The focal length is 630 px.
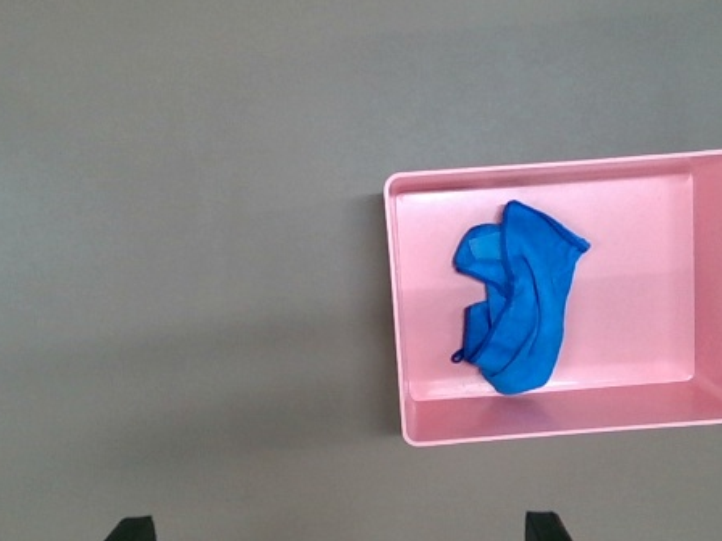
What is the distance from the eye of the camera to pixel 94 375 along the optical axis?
2.164ft

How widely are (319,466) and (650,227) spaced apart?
1.385ft

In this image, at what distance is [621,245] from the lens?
24.57 inches

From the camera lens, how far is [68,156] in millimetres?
639

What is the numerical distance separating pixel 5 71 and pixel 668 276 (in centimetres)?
69.5

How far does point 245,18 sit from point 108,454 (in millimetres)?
473

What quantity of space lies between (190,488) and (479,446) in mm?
313

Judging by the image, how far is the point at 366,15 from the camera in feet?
2.010

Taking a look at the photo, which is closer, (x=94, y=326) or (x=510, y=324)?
(x=510, y=324)

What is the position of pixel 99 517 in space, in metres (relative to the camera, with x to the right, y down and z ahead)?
(-0.286, 0.271, 0.675)

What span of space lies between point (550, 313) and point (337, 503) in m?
0.303

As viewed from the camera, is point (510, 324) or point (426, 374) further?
point (426, 374)

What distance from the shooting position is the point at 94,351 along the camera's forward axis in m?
0.657

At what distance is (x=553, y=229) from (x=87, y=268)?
474 millimetres

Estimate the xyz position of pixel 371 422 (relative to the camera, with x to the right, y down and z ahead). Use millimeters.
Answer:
(11, 161, 653)

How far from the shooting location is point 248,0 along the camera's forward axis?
616 millimetres

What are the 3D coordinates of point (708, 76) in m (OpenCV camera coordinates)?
(0.341, -0.190, 0.604)

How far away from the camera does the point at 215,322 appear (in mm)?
648

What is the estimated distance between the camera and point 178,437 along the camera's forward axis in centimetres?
66.2

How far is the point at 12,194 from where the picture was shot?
0.645m
